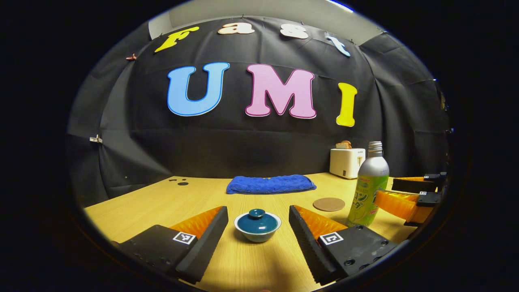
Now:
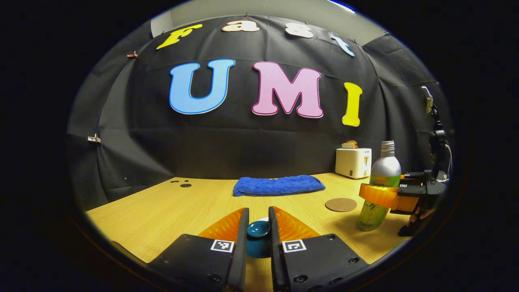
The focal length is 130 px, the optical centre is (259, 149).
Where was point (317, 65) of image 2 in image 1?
[311, 66]
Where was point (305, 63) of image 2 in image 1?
[299, 64]
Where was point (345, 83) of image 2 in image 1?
[339, 84]
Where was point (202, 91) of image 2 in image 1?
[198, 94]
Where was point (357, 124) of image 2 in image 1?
[351, 124]
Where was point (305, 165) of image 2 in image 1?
[300, 165]
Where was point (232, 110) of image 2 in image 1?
[227, 112]
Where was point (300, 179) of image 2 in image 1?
[292, 179]
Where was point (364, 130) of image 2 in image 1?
[359, 130]
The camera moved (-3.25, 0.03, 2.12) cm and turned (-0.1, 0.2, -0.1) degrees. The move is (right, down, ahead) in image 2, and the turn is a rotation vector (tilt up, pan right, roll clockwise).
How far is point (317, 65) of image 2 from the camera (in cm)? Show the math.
Same point in image 1: (311, 66)
Lens distortion: too large to triangulate
Depth by eye ≈ 53.7 cm
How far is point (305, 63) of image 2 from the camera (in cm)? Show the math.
Same point in image 1: (299, 64)
Lens distortion: too large to triangulate
Depth by eye ≈ 53.2 cm
